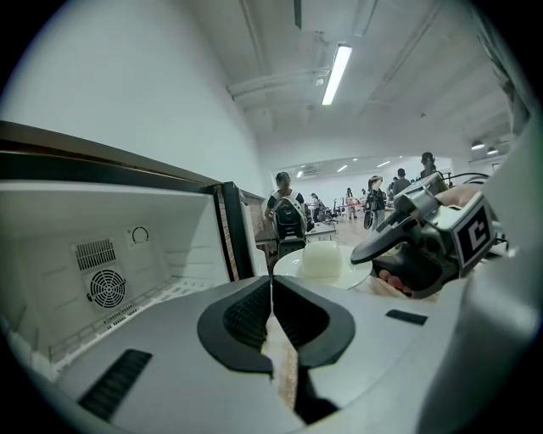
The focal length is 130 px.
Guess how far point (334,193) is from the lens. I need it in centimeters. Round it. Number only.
457
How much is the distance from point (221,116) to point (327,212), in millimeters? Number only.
4392
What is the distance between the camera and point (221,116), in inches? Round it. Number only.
41
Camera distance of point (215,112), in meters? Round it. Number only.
0.91
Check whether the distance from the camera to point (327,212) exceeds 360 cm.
Yep
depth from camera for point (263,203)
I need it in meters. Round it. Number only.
3.00
